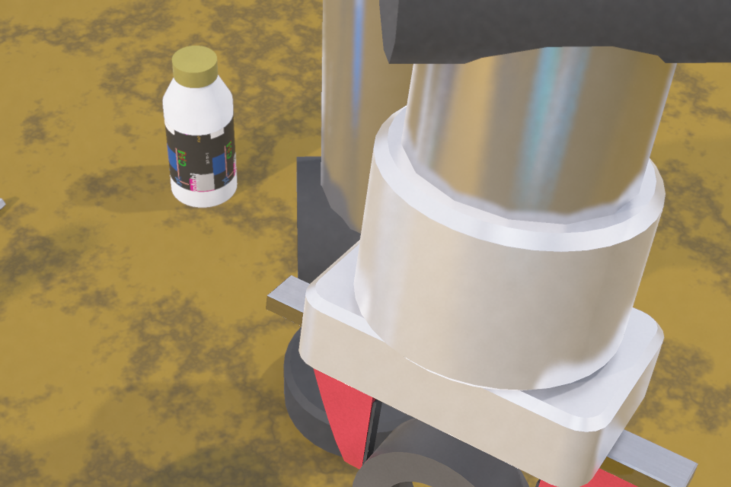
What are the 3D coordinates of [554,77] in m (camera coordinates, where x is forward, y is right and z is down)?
(0.275, 0.040, -0.035)

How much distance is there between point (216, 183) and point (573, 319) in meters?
0.630

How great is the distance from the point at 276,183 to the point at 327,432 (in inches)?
9.68

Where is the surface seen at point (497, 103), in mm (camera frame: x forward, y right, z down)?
(283, 29, -30)

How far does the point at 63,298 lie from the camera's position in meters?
0.861

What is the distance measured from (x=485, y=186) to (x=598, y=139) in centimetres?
2.8

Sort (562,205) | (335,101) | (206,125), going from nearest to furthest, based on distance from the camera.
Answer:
(562,205) → (335,101) → (206,125)

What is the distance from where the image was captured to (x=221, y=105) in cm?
87.7

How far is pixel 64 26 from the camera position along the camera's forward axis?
42.39 inches

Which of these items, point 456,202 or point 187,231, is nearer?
point 456,202

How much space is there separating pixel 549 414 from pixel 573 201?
0.057 meters

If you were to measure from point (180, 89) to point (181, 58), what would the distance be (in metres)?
0.020

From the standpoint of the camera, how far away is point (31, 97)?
101.0 centimetres

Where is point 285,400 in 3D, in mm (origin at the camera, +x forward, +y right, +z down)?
(794, -49, 96)

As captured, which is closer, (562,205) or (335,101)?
(562,205)

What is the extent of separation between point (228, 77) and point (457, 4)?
79.3 centimetres

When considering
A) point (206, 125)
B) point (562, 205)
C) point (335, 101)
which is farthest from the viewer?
point (206, 125)

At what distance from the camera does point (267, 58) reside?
1.053 metres

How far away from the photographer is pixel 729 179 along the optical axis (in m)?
0.966

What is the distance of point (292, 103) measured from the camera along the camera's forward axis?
101.4 centimetres

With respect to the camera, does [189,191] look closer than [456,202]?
No

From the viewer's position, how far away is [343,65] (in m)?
0.592

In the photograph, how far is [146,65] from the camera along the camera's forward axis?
1042 mm
